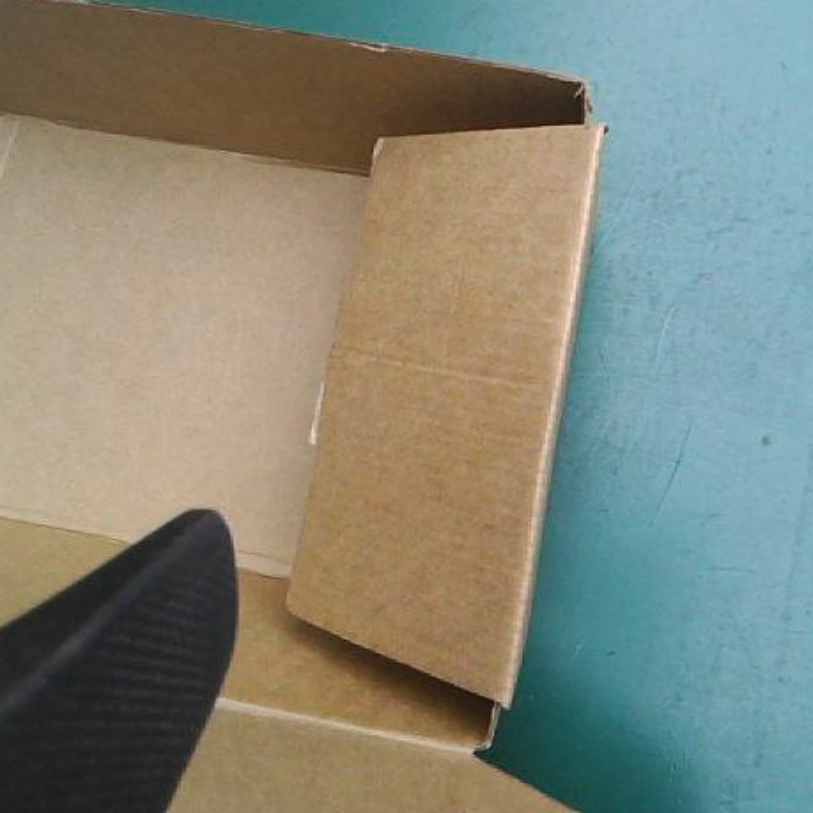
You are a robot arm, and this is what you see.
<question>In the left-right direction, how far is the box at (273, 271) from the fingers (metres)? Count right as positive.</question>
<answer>-0.115</answer>
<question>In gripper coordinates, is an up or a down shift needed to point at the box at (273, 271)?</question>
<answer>down</answer>
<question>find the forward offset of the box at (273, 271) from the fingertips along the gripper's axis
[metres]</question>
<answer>0.275</answer>
